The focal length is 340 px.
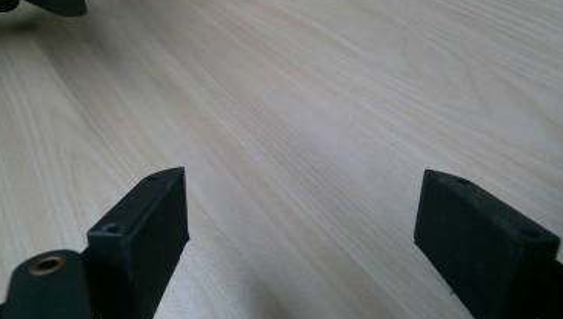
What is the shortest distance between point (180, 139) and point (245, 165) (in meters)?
0.040

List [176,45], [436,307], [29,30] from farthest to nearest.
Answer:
[29,30], [176,45], [436,307]

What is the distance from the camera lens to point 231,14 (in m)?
0.227

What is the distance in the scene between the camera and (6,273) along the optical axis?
14.3 cm

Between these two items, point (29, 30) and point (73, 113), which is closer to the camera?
point (73, 113)

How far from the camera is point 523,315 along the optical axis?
0.068m

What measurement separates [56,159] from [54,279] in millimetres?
149

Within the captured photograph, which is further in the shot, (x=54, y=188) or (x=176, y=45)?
(x=176, y=45)

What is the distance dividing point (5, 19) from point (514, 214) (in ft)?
1.166

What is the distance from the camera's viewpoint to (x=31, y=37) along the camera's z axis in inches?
9.55

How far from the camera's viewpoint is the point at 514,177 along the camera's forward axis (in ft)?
0.463

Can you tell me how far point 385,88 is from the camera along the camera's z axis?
17.5cm

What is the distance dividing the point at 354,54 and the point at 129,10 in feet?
0.566

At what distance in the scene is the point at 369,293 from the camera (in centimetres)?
12.3

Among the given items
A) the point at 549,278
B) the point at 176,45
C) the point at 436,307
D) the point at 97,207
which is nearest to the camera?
the point at 549,278

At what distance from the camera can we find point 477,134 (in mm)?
154

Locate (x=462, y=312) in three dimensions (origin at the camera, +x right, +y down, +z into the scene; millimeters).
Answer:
(62, 53, 117)

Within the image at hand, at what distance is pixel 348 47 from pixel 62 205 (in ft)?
0.572

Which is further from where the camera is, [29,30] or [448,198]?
[29,30]

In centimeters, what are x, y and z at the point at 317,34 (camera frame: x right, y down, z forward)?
(2.2, -7.6, 20.4)

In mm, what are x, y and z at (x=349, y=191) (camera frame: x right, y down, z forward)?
(30, 14, 146)

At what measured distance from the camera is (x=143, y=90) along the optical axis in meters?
0.197
